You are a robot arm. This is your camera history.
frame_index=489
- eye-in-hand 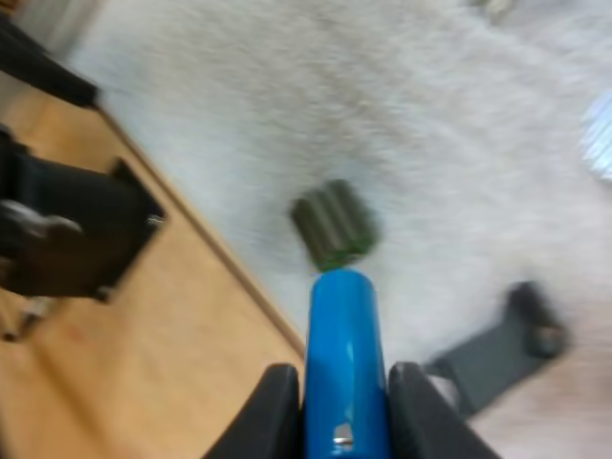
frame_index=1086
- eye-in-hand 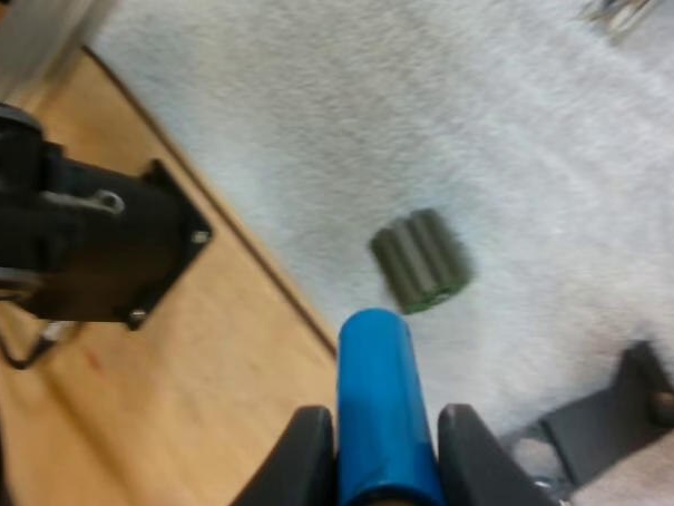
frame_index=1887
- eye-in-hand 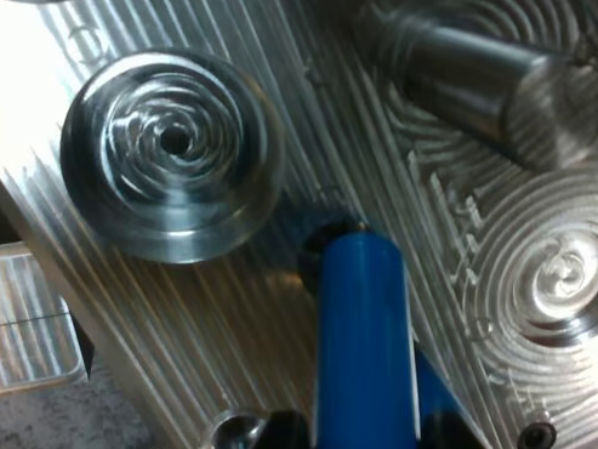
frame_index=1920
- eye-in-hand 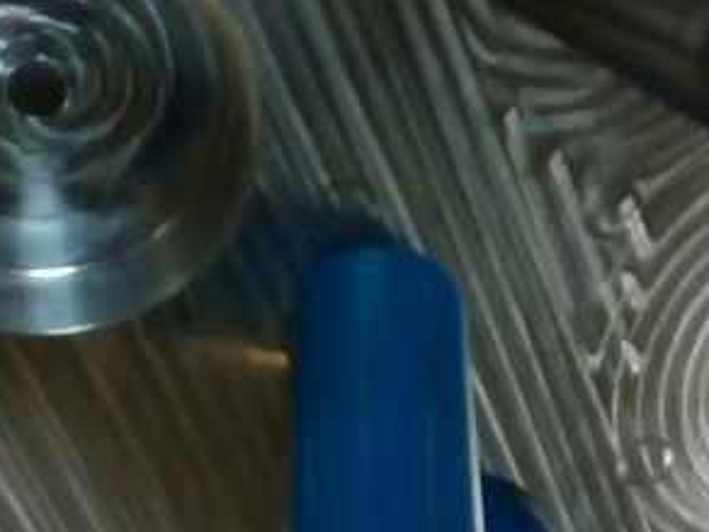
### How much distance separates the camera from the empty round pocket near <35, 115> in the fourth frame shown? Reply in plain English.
Close to 14 cm.

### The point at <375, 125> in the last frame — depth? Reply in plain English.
Around 15 cm.

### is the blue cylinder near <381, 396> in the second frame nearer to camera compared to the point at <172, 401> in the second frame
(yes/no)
Yes.

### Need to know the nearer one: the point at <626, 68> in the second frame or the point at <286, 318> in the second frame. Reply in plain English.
The point at <626, 68> in the second frame is closest.

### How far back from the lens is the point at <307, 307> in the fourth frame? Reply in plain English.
Its depth is about 14 cm.

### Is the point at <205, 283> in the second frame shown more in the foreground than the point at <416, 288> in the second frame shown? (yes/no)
No.

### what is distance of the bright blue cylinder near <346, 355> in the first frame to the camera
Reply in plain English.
Depth: 11 cm.

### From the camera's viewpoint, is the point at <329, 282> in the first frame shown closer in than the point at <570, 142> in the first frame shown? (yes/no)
Yes.

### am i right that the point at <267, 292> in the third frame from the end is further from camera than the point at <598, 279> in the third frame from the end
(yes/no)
Yes.

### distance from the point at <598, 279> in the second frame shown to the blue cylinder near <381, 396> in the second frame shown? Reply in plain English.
Close to 23 cm.

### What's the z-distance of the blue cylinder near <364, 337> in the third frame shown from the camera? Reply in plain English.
12 cm.

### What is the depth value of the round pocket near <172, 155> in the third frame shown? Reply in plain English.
About 14 cm.

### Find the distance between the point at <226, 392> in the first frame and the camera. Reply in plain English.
Estimated at 39 cm.

